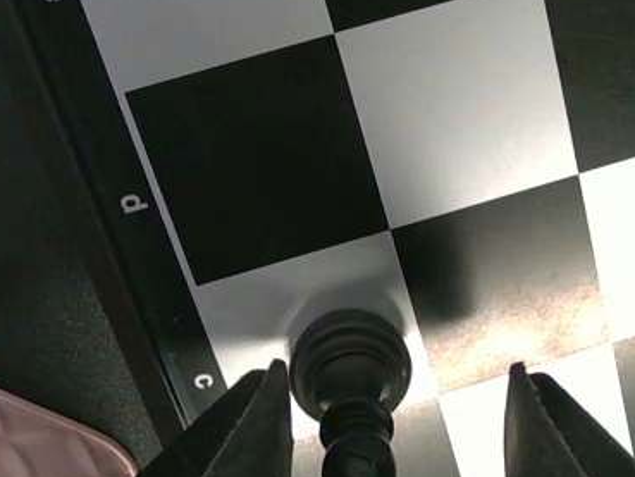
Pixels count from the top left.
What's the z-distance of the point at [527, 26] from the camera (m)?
Measured from the camera, the point at [527, 26] is 0.10 m away.

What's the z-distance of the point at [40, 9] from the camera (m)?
Measured from the camera, the point at [40, 9] is 0.10 m away.

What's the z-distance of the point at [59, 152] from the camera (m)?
Measured from the camera, the point at [59, 152] is 0.10 m away.

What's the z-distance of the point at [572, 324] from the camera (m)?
Measured from the camera, the point at [572, 324] is 0.11 m away.

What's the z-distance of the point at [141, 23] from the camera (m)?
Measured from the camera, the point at [141, 23] is 0.10 m away.

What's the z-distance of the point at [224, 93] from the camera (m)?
Measured from the camera, the point at [224, 93] is 0.10 m away.

